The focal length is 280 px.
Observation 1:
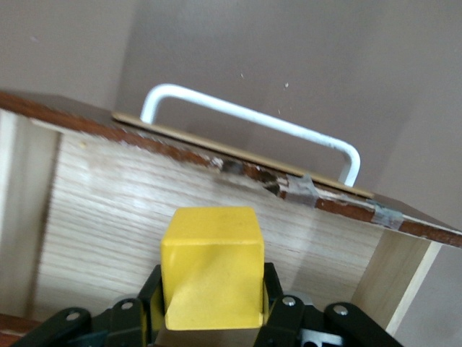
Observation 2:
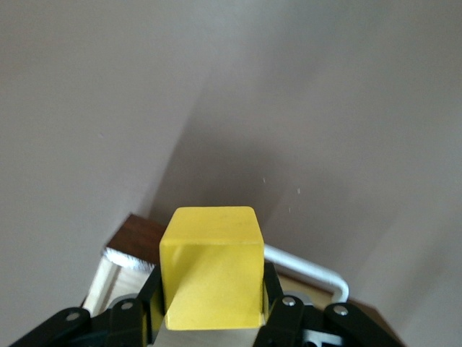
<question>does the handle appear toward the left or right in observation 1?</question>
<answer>left</answer>
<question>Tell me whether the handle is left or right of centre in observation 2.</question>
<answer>right</answer>
